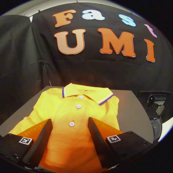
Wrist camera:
(1) Is the separation between the point at <93, 35> and the camera under 230mm?
Solution: No
(2) Checking: how far is the grey tabletop at <130, 112> from my camera right now? I need it in millimetres. Leave out the unit.
Solution: 232
(3) How far is the grey tabletop at <130, 112> away from the point at <93, 35>? I need it in millimetres. Leave out the unit.
Solution: 739
(4) What's the range from the camera to the point at <102, 67>? I need it in millimetres. Leave out the unit.
Solution: 732
